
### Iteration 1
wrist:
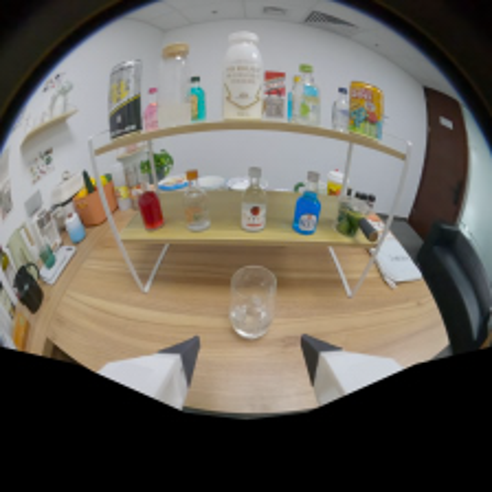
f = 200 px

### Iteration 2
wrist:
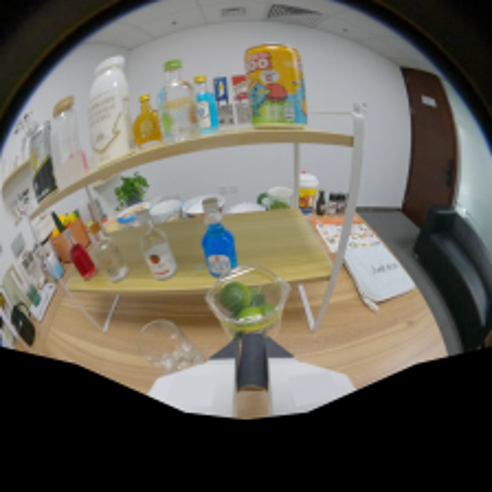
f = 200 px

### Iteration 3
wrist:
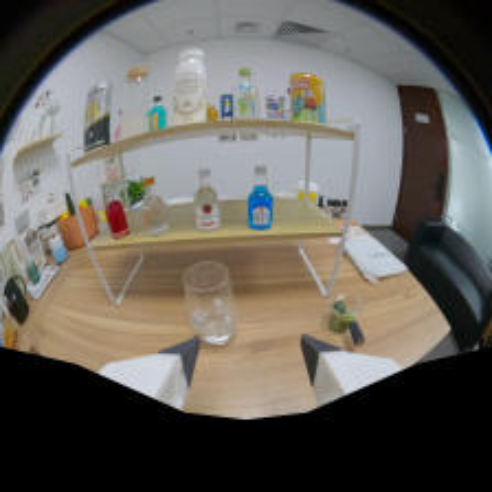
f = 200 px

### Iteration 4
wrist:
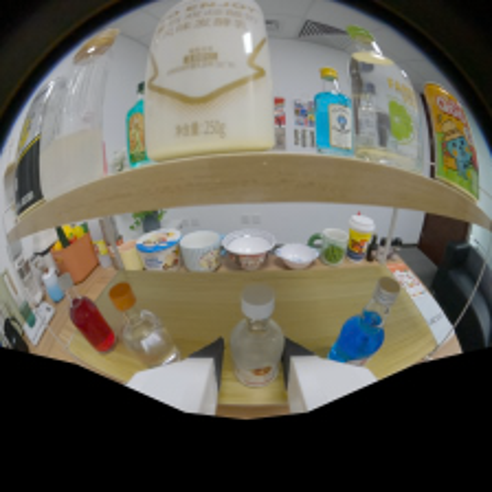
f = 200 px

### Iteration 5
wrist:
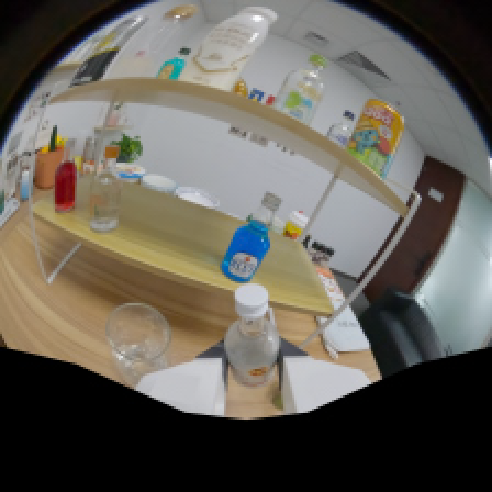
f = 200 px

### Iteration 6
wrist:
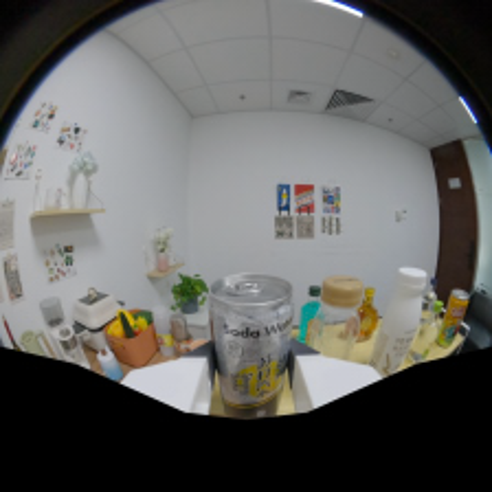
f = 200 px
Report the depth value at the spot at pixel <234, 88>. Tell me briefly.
Roughly 1.346 metres.

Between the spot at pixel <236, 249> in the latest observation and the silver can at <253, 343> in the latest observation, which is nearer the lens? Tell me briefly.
It looks like the silver can at <253, 343> in the latest observation is nearer.

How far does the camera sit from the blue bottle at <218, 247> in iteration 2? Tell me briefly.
Somewhere near 0.216 metres.

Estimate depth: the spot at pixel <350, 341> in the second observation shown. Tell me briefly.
0.294 metres.

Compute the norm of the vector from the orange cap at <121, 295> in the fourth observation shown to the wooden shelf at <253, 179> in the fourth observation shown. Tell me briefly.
Around 0.114 metres.

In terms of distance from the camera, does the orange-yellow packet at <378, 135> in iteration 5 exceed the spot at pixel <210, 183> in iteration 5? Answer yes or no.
no

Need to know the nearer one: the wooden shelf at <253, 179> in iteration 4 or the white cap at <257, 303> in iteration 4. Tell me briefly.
The nearer one is the wooden shelf.

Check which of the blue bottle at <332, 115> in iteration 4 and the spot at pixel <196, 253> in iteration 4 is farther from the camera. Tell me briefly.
The farther one is the spot at pixel <196, 253> in iteration 4.

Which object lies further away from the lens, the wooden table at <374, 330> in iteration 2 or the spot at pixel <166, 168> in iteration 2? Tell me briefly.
The farther one is the spot at pixel <166, 168> in iteration 2.

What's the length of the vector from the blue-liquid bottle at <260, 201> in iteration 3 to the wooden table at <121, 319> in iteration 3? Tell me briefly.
About 0.364 metres apart.

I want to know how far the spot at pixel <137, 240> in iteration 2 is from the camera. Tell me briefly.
0.345 metres from the camera.

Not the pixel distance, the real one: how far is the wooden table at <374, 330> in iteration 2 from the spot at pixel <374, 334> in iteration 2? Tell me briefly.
Roughly 0.011 metres in a straight line.

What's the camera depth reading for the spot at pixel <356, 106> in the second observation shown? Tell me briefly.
Depth: 1.395 metres.

